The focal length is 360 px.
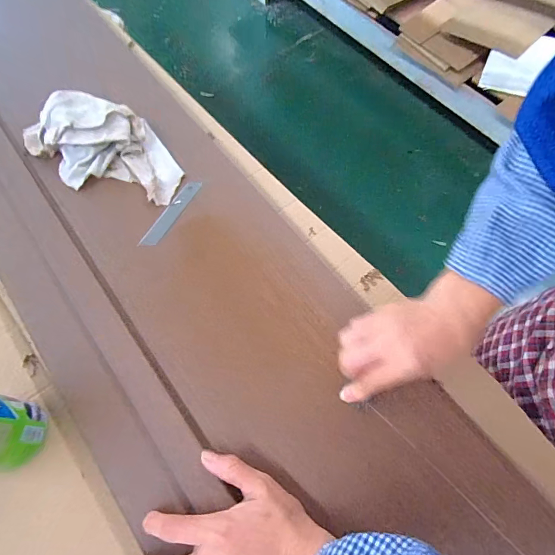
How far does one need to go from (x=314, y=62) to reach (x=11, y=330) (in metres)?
1.849

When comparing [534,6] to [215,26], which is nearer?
[534,6]

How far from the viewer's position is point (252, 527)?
272mm

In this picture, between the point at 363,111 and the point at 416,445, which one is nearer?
the point at 416,445

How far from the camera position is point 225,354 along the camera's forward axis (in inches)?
14.31

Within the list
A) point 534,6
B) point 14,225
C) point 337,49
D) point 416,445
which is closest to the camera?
point 416,445

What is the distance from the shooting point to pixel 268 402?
13.68 inches

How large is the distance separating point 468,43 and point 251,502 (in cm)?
166.2

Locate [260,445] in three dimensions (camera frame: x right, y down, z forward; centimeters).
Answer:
(-1.5, 15.3, 33.2)

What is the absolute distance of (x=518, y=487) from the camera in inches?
12.69

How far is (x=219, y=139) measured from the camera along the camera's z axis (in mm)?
511

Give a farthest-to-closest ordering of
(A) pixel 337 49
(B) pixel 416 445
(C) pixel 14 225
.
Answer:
1. (A) pixel 337 49
2. (C) pixel 14 225
3. (B) pixel 416 445

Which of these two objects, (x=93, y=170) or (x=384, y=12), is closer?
(x=93, y=170)

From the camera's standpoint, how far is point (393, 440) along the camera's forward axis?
1.077 ft

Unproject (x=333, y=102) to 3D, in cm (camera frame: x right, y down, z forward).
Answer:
(28.3, -89.3, 185.4)

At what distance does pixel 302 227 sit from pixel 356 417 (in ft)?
0.753

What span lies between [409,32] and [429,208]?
690mm

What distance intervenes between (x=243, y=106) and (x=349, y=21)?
2.098ft

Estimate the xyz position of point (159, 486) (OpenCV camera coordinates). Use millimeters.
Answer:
(-102, 181, 315)

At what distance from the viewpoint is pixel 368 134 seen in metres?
1.835

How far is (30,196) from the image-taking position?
0.429 m

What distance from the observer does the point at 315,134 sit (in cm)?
193.7

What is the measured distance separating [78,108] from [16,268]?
19.7 cm
